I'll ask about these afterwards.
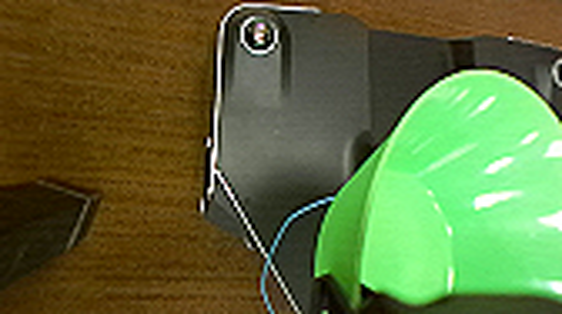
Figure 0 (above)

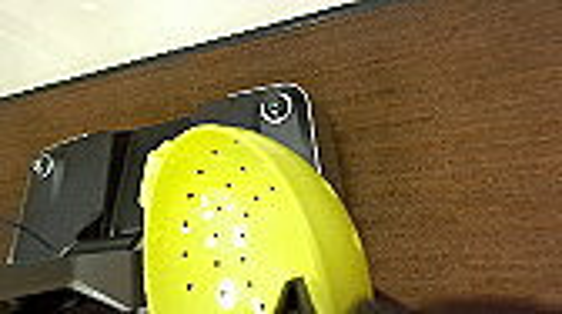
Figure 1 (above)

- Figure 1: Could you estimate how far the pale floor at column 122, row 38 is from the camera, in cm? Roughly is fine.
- 100 centimetres
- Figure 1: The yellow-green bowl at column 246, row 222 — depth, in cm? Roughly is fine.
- 20 centimetres
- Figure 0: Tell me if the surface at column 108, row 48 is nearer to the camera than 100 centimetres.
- yes
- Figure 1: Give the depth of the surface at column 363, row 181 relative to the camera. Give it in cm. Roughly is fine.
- 73 centimetres
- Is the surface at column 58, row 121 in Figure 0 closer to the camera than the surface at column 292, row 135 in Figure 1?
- no
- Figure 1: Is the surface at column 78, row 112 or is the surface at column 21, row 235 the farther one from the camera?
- the surface at column 78, row 112
